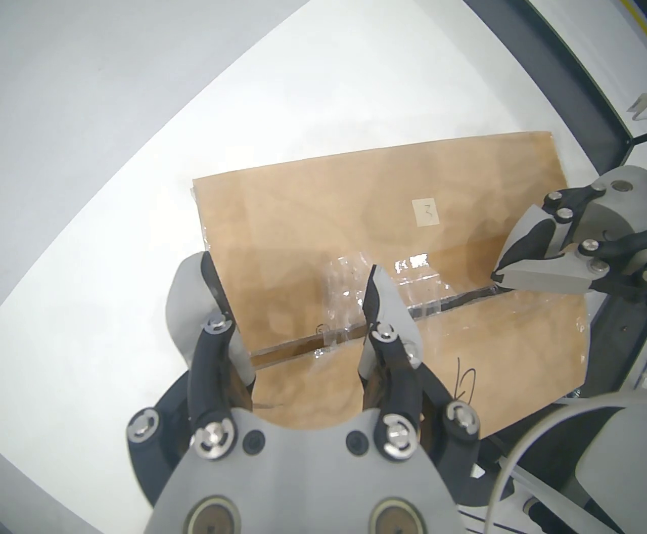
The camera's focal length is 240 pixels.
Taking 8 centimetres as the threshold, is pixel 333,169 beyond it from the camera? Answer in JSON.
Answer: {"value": true}
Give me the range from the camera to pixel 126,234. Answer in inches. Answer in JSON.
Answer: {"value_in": 11.6}
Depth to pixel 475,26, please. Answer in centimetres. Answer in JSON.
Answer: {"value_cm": 37.5}
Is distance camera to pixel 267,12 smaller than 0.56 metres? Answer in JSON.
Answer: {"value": false}
